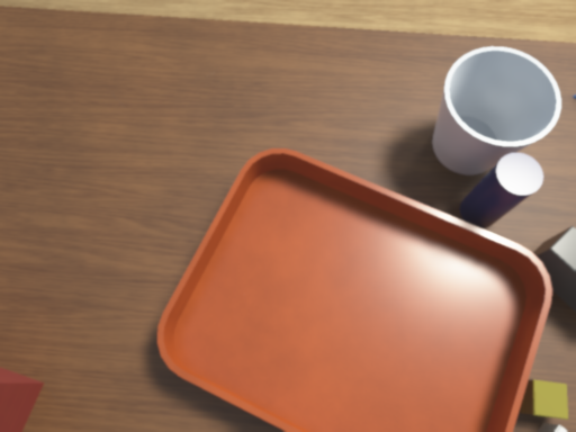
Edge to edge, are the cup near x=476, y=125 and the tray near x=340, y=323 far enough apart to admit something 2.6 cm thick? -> yes
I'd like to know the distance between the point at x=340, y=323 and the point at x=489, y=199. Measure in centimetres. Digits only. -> 14.7
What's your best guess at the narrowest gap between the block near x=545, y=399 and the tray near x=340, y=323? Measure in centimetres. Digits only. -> 0.8
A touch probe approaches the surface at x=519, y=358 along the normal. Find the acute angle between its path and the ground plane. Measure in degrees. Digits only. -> 0
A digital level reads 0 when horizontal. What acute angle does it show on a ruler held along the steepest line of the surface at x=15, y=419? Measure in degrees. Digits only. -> 90
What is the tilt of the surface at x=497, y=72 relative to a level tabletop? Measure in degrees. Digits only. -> 81
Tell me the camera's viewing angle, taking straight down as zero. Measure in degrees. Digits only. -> 19
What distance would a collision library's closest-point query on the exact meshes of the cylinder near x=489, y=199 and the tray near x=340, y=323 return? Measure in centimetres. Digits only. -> 1.5
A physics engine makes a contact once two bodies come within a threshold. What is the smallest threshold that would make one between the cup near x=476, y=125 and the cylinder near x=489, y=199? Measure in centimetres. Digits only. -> 0.5
